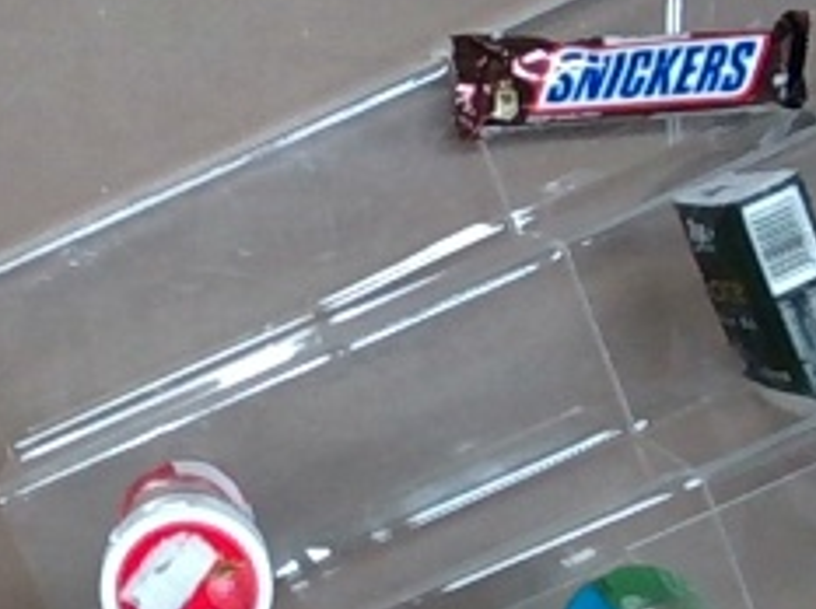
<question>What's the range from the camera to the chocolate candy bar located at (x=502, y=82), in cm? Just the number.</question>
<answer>51.9</answer>
